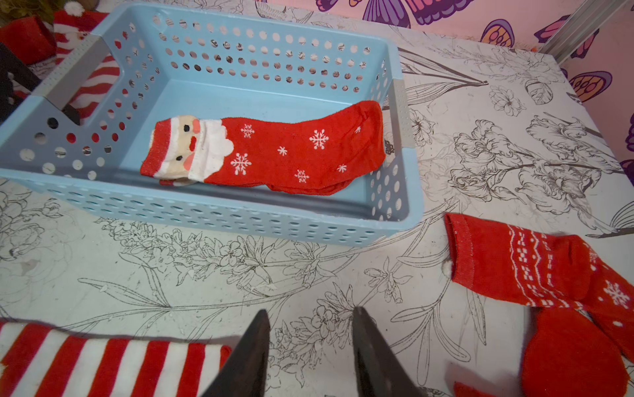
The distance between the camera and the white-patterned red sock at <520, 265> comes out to 22.4 cm.
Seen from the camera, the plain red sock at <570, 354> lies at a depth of 19.1 cm.
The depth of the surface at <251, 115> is 28.6 cm.
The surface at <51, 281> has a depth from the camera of 18.8 cm.
